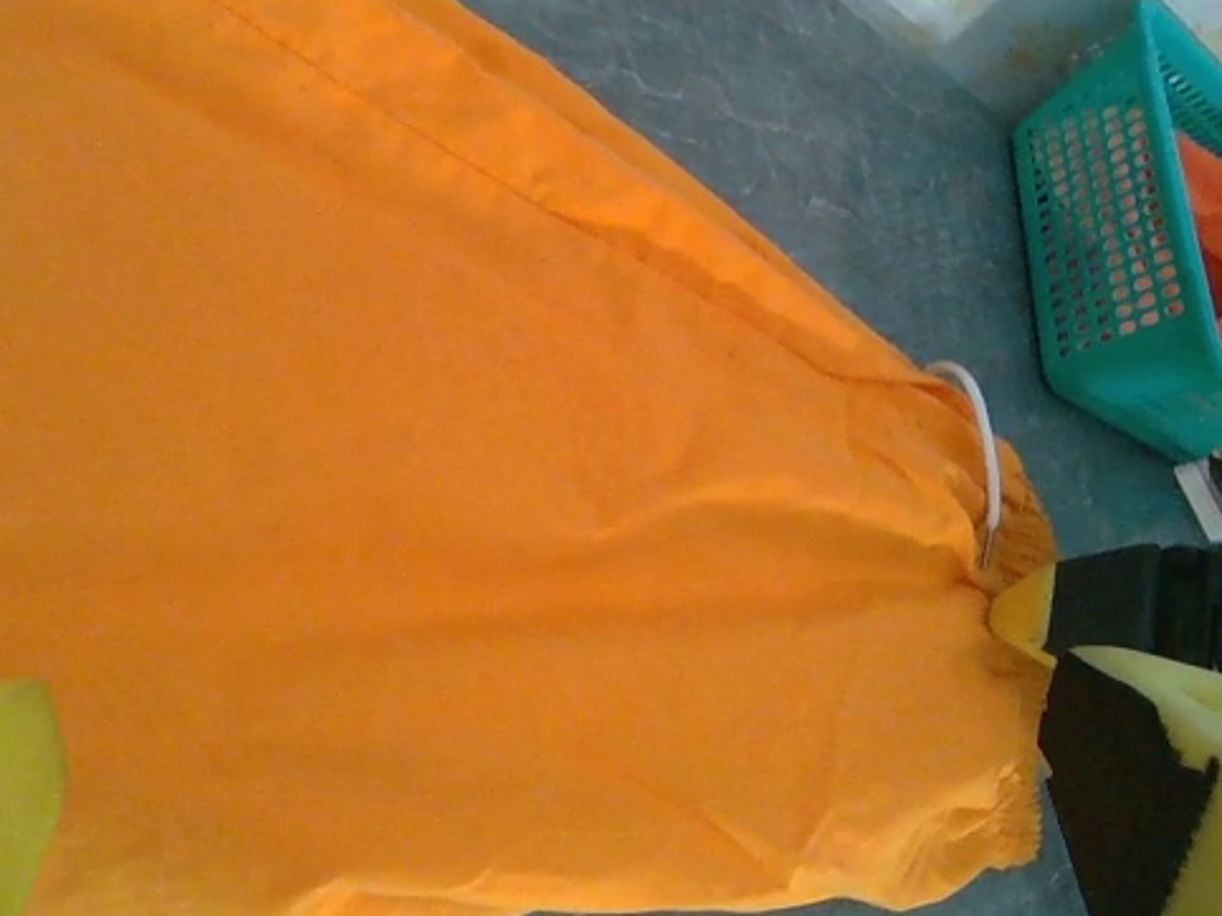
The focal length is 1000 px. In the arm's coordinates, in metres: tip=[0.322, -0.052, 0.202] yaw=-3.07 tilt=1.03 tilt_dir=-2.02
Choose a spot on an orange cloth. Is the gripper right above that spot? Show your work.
Orange cloth: pixel (239, 363)
Going straight down, the gripper lands at: (65, 724)
Error right in the image: about 0.030 m
Error up in the image: about 0.090 m
Image right, in the arm's axes = (cos(yaw), sin(yaw)) = (cos(-3.07), sin(-3.07)) = (-0.997, -0.072)
Image up, in the arm's axes = (-sin(yaw), cos(yaw)) = (0.072, -0.997)
Move = error right * image right + error up * image up = 0.030 * (-0.997, -0.072) + 0.090 * (0.072, -0.997) = (-0.023, -0.092) m
New position = tip + move = (0.322, -0.052) + (-0.023, -0.092) = (0.299, -0.144) m
Distance to move = sqrt((-0.023)^2 + (-0.092)^2) = 0.095 m
Lined up (within 0.02 m)? 0.095 >= 0.02, so no
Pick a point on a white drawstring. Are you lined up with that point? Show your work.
White drawstring: pixel (955, 370)
Going straight down, the gripper lands at: (65, 724)
Error right in the image: about 0.334 m
Error up in the image: about 0.143 m
Image right, in the arm's axes = (cos(yaw), sin(yaw)) = (cos(-3.07), sin(-3.07)) = (-0.997, -0.072)
Image up, in the arm's axes = (-sin(yaw), cos(yaw)) = (0.072, -0.997)
Move = error right * image right + error up * image up = 0.334 * (-0.997, -0.072) + 0.143 * (0.072, -0.997) = (-0.323, -0.167) m
New position = tip + move = (0.322, -0.052) + (-0.323, -0.167) = (-0.001, -0.219) m
Distance to move = sqrt((-0.323)^2 + (-0.167)^2) = 0.364 m
Lined up (within 0.02 m)? 0.364 >= 0.02, so no
